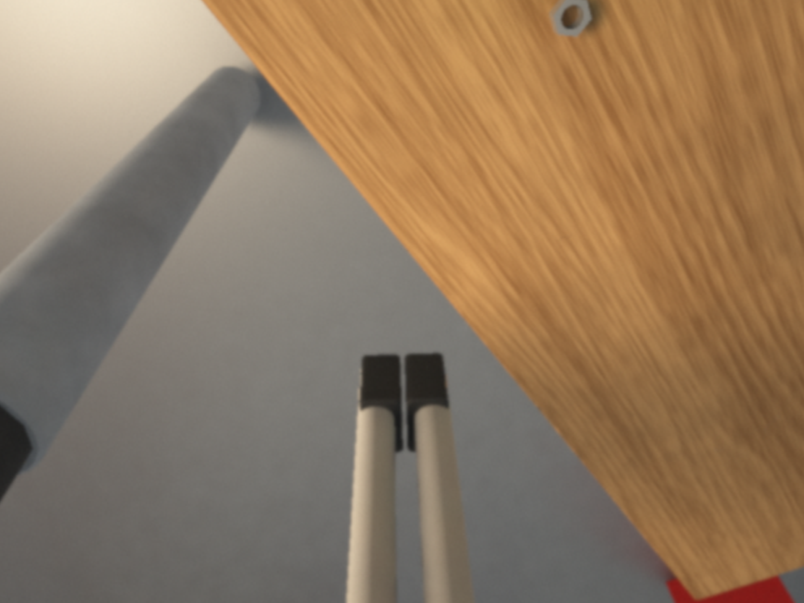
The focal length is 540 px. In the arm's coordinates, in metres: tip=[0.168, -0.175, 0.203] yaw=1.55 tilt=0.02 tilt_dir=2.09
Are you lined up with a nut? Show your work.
Nut: pixel (577, 23)
Where the gripper would land: (390, 157)
Gap right in the image ≈ 0.074 m
Gap up in the image ≈ 0.052 m
Image right, in the arm's axes = (cos(yaw), sin(yaw)) = (cos(1.55), sin(1.55)) = (0.021, 1.000)
Image up, in the arm's axes = (-sin(yaw), cos(yaw)) = (-1.000, 0.021)
Move = gap right × image right + gap up × image up = 0.074 × (0.021, 1.000) + 0.052 × (-1.000, 0.021) = (-0.050, 0.075) m
New position = tip + move = (0.168, -0.175) + (-0.050, 0.075) = (0.118, -0.100) m
Distance to move = √((-0.050)² + 0.075²) = 0.090 m
Lined up (within 0.02 m)? 0.090 ≥ 0.02, so no
